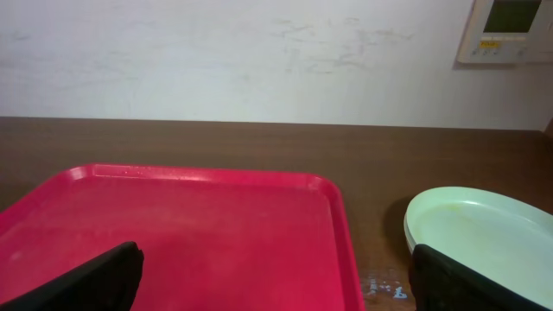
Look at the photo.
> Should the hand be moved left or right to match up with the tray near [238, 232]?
left
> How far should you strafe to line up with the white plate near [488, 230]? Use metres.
0.259 right
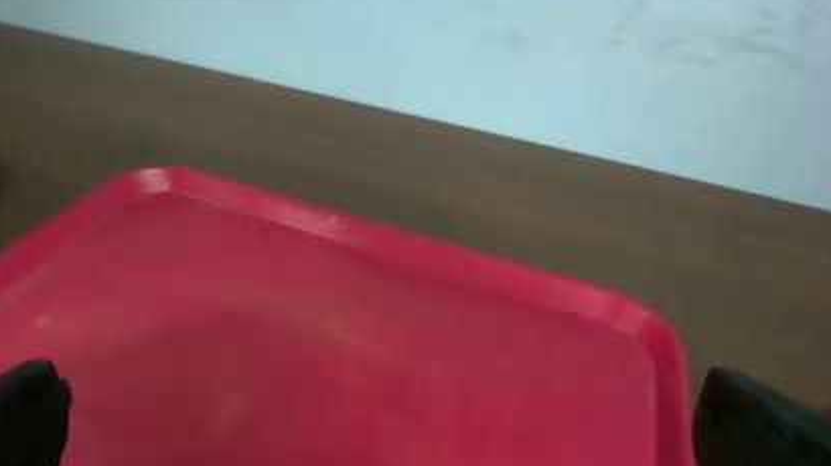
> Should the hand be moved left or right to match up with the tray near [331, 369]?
left
